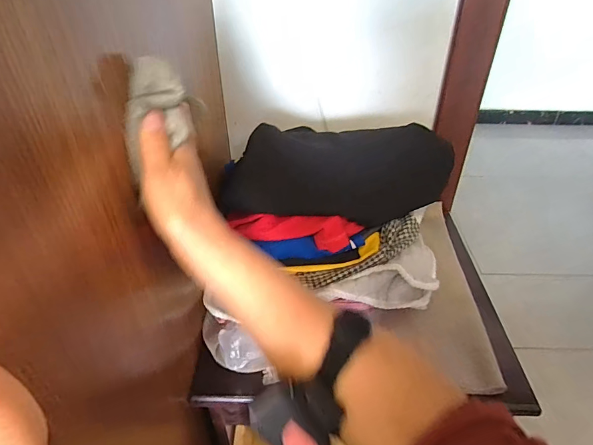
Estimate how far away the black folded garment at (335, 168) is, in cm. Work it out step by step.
Edge pixels: (221, 179), (450, 176)
True size ~ 31.1 cm
Apparent size = sqrt((450 - 221)**2 + (179 - 176)**2) = 229 px
Focal length ~ 380 px
Distance from the camera = focal length * true size / apparent size = 380 * 31.1 / 229 = 51.6 cm
